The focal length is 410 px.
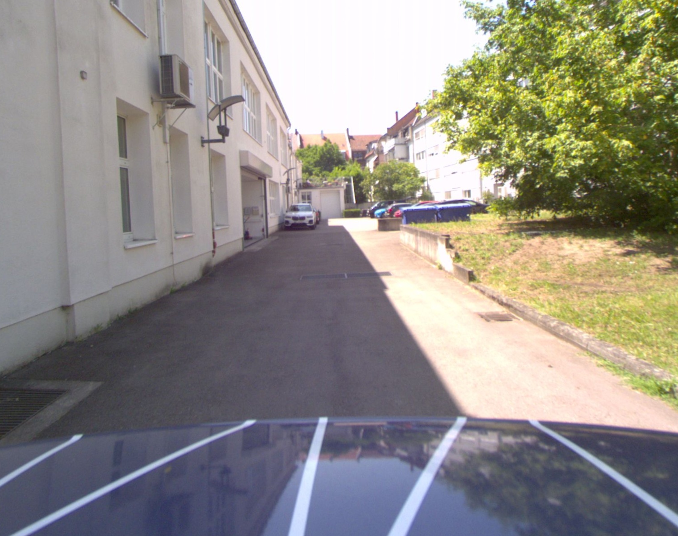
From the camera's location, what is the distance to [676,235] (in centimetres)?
777

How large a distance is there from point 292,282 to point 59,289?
17.6ft

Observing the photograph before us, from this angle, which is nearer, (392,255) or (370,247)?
(392,255)

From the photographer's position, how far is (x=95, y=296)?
524 centimetres

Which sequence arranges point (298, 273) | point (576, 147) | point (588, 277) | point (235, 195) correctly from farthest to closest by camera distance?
point (235, 195) > point (298, 273) > point (576, 147) > point (588, 277)

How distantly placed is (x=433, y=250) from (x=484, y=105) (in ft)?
13.2

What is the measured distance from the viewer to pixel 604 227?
9453 millimetres

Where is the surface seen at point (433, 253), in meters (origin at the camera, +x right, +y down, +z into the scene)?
(2.30, -0.39, 10.26)

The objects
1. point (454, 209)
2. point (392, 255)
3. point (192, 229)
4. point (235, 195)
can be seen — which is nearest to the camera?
point (192, 229)

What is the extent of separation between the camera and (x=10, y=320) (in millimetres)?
4009

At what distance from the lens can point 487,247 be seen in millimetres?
9089

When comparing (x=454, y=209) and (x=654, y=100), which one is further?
(x=454, y=209)

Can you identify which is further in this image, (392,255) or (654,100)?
(392,255)

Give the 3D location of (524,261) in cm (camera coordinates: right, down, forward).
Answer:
(354, -16, 805)

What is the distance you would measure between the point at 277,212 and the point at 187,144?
59.8ft

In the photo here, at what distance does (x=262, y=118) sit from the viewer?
20318 millimetres

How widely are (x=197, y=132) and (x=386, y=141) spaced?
66.8 m

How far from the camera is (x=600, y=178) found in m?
8.10

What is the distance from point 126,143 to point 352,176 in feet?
181

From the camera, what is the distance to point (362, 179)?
61.5m

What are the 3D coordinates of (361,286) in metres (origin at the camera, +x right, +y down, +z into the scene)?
(0.45, 0.37, 8.88)

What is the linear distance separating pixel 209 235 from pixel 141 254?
154 inches

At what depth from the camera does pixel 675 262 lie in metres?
6.88
